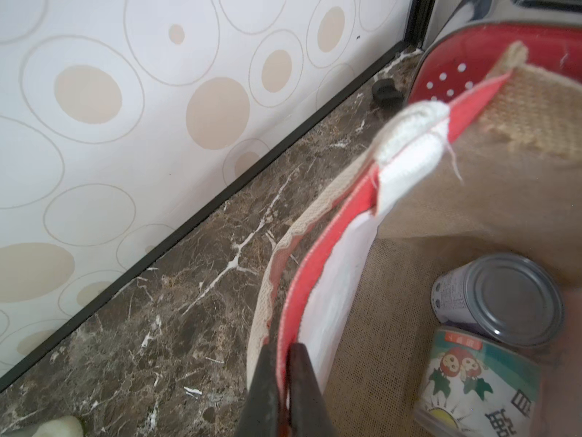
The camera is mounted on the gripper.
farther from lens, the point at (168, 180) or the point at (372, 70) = The point at (372, 70).
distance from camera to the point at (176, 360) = 33.0 cm.
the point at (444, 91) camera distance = 25.0 cm.
